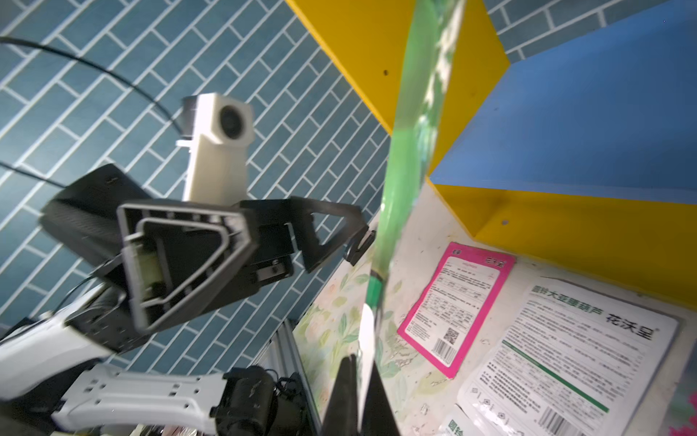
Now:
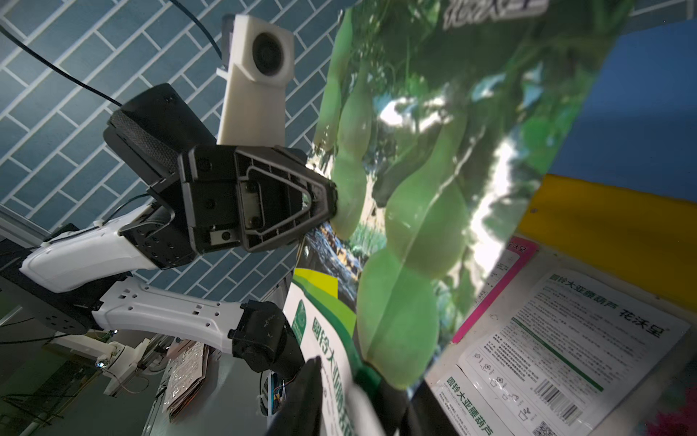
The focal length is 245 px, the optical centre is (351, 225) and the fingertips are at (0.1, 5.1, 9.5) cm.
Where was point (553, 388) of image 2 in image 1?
[557, 417]
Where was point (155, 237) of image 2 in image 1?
[103, 322]
